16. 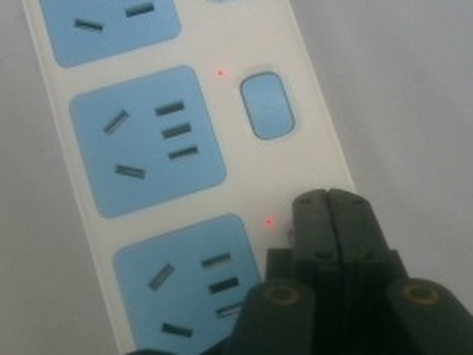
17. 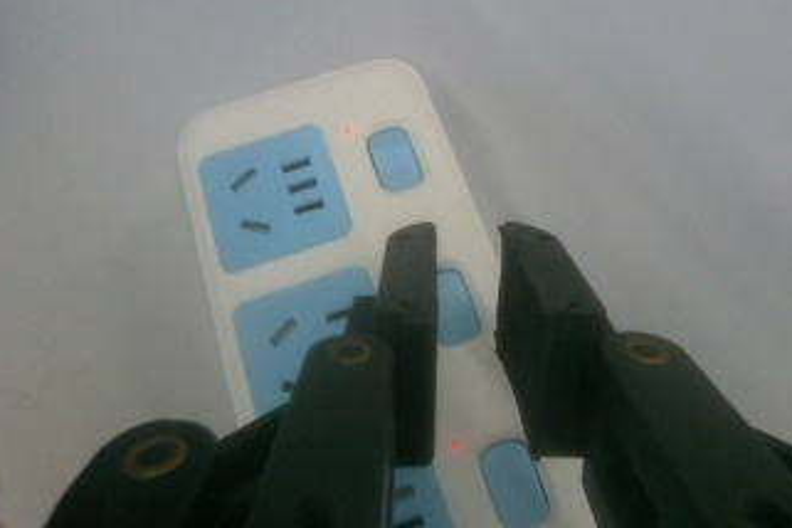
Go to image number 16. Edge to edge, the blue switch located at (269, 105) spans 12 millimeters.
